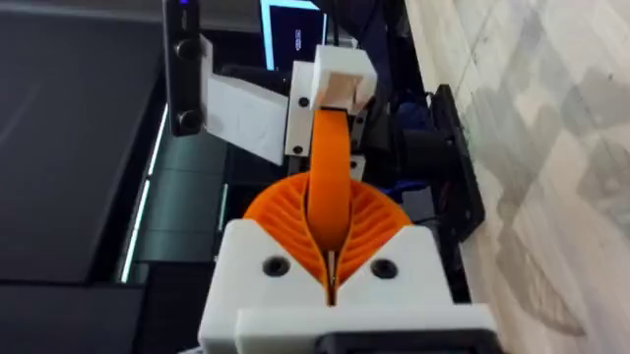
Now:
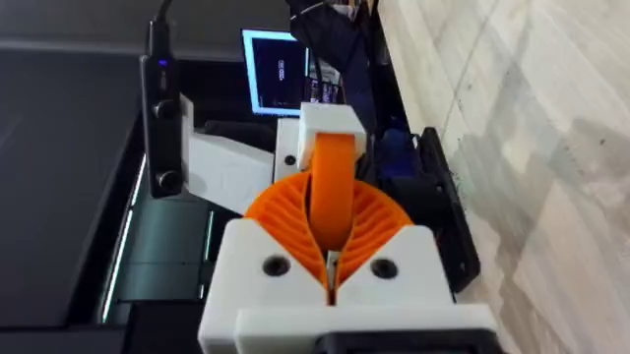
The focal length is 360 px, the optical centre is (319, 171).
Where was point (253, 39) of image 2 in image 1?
[271, 6]
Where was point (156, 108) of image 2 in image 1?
[177, 48]
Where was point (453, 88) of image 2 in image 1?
[469, 43]
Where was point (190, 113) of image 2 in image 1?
[209, 55]
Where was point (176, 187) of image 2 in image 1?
[196, 126]
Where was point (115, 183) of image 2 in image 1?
[133, 150]
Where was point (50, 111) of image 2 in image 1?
[71, 77]
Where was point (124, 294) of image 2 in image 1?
[142, 257]
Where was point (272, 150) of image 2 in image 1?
[286, 94]
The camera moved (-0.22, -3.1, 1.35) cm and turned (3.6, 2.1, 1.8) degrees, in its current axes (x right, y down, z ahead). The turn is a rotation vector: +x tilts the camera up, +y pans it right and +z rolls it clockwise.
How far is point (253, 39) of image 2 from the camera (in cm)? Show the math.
In image 1: (271, 6)
Lens distortion: small
Corrected for the turn = (271, 6) rotated by (-3.6, -2.1, -1.8) degrees = (254, 34)
Parallax in y = 34 - 39 = -5 px, too small to triangulate
Estimated depth ≈ 200.8 cm
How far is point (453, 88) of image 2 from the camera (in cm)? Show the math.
In image 1: (469, 43)
Lens distortion: small
Corrected for the turn = (469, 43) rotated by (-3.6, -2.1, -1.8) degrees = (447, 65)
Parallax in y = 65 - 88 = -23 px
Pixels from centre = 65 - 171 = -106 px
Depth = (focal length · move down - pixels from centre · move ahead) / parallax = (360 · (-3.1) - (-106) · 1.35) / (-23) = (-1116 - (-143.1)) / (-23) = -972.9 / (-23) = 42.3 cm
